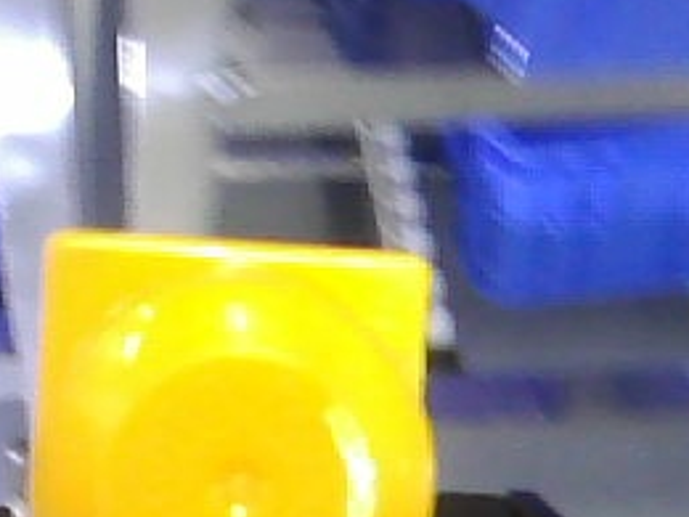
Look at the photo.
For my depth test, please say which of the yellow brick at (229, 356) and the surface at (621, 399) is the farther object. the surface at (621, 399)
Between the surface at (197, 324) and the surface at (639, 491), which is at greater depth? the surface at (639, 491)
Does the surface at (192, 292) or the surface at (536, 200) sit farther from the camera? the surface at (536, 200)
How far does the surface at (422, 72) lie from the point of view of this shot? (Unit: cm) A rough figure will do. about 51 cm
